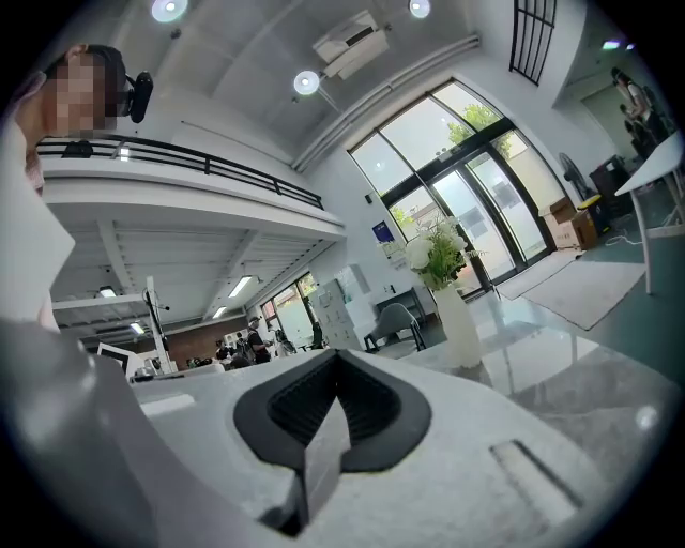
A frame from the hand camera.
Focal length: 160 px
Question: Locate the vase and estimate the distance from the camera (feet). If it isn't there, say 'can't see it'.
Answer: [457, 320], 1.0 feet

